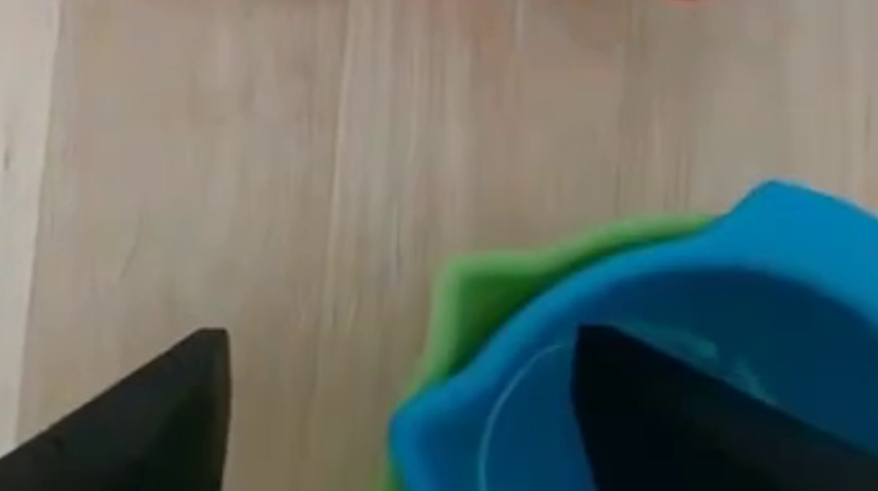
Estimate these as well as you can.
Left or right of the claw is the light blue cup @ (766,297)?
right
